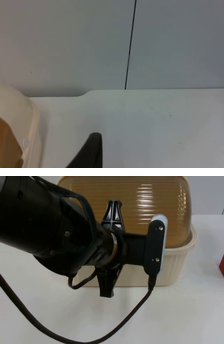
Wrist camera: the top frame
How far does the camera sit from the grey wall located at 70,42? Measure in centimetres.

58.1

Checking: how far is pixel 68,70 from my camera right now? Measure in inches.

25.8

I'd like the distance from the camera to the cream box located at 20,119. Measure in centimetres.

42.2

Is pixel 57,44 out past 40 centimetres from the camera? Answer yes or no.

Yes

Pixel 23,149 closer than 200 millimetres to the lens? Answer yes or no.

No

